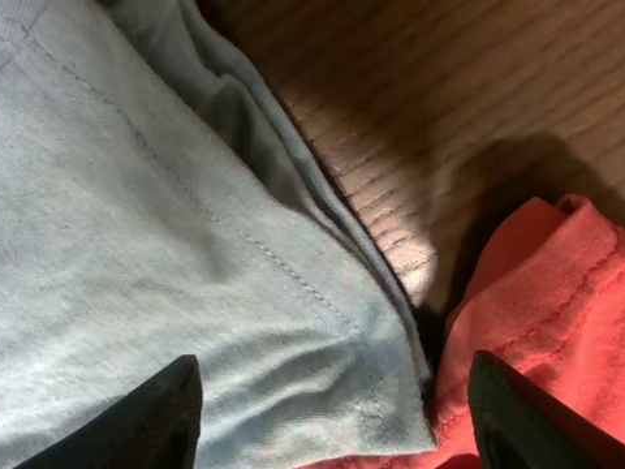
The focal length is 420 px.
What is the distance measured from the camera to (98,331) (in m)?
0.14

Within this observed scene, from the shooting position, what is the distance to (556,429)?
60mm

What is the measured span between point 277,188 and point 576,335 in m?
0.08

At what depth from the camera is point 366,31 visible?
0.09 metres

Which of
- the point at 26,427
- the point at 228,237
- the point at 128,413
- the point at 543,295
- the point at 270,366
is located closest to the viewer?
the point at 128,413

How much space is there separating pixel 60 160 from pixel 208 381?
0.263 ft

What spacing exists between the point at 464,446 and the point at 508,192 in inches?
3.13

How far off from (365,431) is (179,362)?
0.237ft

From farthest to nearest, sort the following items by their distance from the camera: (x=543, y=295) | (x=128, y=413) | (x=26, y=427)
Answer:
(x=26, y=427) > (x=543, y=295) > (x=128, y=413)

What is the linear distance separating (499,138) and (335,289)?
5.8 cm

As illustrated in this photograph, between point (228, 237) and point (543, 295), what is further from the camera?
point (228, 237)

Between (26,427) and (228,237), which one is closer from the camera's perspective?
(228,237)

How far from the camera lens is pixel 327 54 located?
0.09 meters

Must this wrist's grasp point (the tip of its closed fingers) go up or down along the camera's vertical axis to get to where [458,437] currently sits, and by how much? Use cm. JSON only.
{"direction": "down", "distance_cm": 2.6}

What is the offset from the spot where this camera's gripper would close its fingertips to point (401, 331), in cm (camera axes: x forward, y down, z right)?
(2.7, -0.6, 2.2)

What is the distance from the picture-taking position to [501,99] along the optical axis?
0.312 feet

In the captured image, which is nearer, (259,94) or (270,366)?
(259,94)

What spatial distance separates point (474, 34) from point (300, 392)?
0.374 feet

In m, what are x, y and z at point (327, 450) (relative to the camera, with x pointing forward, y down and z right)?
(0.139, 0.071, 0.005)

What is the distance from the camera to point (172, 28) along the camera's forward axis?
91mm

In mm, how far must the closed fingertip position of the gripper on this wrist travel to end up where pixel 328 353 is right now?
39

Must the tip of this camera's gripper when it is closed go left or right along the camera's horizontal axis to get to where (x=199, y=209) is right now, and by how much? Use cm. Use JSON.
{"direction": "left", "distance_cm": 3.3}

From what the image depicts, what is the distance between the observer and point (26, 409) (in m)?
0.16

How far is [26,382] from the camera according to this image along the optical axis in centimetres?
14.8

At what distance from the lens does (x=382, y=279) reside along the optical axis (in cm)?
11.9

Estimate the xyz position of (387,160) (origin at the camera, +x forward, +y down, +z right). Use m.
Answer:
(0.104, -0.018, 0.019)

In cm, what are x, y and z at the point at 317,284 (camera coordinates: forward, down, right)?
(12.0, 1.4, 0.1)
